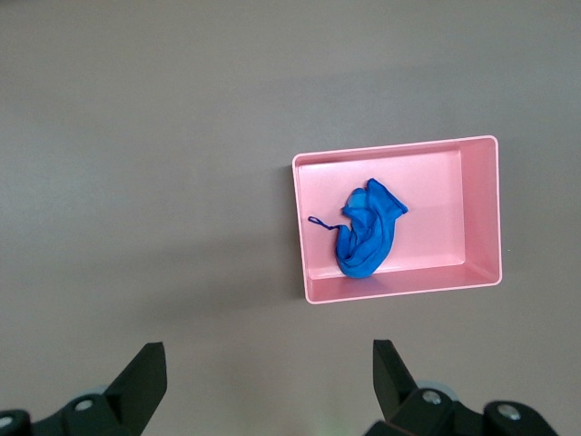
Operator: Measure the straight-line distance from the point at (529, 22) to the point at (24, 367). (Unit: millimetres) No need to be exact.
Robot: Approx. 1153 mm.
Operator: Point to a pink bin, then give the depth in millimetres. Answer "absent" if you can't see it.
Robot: (481, 213), 597 mm
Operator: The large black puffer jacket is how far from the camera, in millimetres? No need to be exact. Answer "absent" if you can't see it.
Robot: absent
